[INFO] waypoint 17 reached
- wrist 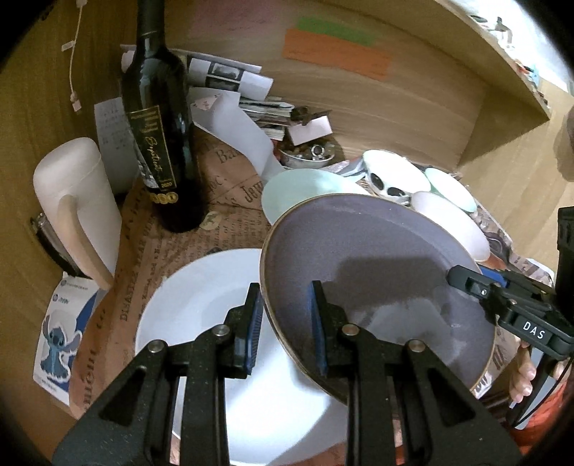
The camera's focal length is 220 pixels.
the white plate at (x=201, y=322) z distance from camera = 167 millimetres
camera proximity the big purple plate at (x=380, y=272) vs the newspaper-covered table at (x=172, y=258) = the big purple plate
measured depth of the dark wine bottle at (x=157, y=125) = 160 millimetres
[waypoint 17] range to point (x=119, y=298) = 177 millimetres
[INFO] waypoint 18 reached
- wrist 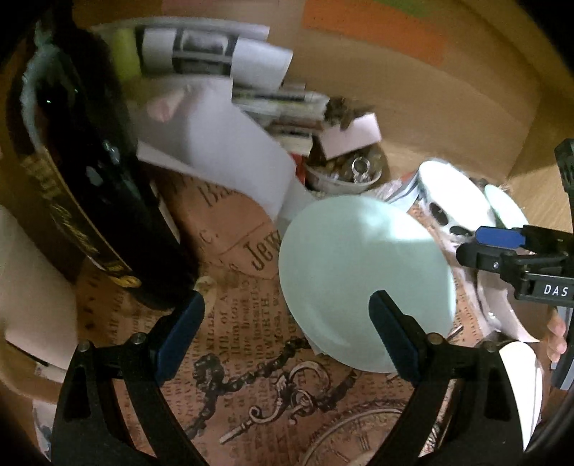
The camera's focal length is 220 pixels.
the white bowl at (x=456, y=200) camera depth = 221 millimetres
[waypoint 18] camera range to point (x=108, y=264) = 101 millimetres
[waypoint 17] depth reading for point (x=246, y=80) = 227 millimetres
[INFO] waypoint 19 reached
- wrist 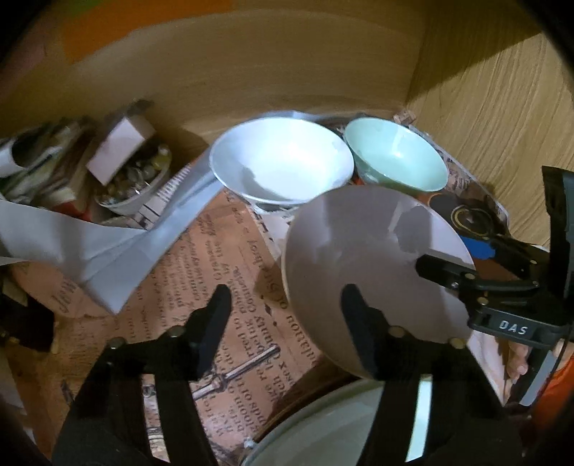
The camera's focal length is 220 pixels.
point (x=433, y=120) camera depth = 284 millimetres
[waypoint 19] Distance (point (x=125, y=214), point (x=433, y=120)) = 470 millimetres
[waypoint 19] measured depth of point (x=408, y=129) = 267 millimetres
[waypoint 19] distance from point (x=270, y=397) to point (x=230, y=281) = 101 millimetres
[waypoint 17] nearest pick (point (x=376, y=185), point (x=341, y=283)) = point (x=341, y=283)
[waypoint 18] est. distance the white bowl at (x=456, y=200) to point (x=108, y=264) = 354 millimetres
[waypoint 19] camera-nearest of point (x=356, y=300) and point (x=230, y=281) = point (x=356, y=300)
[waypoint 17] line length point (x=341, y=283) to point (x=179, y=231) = 209 millimetres
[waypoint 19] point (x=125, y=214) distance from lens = 189 millimetres
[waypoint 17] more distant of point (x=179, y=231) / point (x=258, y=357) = point (x=179, y=231)
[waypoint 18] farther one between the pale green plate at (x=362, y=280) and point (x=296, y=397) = the pale green plate at (x=362, y=280)
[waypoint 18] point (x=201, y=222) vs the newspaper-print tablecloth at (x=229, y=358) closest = the newspaper-print tablecloth at (x=229, y=358)
